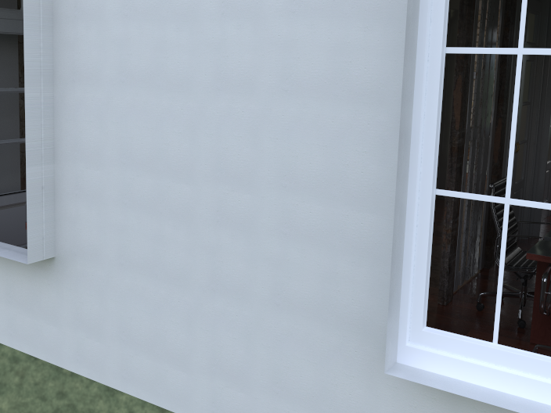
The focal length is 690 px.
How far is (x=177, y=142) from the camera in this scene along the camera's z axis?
3.53m

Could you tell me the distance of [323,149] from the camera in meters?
3.09

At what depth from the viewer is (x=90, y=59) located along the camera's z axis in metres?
3.76

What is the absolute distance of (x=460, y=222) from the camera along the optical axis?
590 centimetres

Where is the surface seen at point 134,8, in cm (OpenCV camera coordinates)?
(-74, -104, 354)

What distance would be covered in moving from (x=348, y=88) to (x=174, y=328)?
1.62 m

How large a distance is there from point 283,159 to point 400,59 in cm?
71

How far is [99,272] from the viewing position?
13.1ft

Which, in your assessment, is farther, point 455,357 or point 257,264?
point 257,264

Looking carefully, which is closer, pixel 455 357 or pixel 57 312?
pixel 455 357

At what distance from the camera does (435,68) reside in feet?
8.71

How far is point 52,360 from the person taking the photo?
4.32m

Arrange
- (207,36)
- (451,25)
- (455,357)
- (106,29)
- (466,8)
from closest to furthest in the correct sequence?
(455,357), (207,36), (106,29), (466,8), (451,25)

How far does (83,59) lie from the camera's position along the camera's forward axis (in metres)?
3.79

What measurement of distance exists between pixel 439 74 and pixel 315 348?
139 cm

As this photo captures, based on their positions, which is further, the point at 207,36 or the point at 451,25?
the point at 451,25

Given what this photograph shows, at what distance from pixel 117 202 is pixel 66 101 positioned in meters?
0.68

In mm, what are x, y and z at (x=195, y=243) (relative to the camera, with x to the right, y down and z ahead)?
(-414, 191, 3567)

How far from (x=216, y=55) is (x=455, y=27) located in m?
7.14

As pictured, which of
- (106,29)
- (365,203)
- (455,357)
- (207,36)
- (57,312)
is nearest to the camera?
(455,357)

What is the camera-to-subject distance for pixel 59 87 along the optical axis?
3.92 metres

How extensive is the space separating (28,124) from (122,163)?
611mm

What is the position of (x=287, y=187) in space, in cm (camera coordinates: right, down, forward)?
(6, -9, 322)
